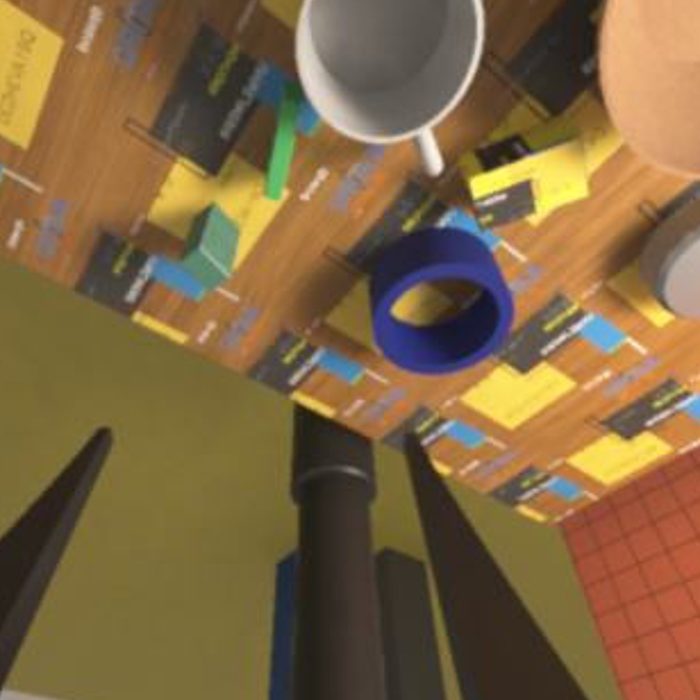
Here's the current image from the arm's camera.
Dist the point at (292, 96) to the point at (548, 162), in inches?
approximately 5.9 in
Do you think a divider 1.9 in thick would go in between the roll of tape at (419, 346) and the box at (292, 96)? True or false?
true
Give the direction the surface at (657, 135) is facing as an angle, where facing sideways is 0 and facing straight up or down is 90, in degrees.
approximately 26 deg
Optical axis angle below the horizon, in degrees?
approximately 50 deg
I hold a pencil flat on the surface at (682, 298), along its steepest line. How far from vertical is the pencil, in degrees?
approximately 89 deg
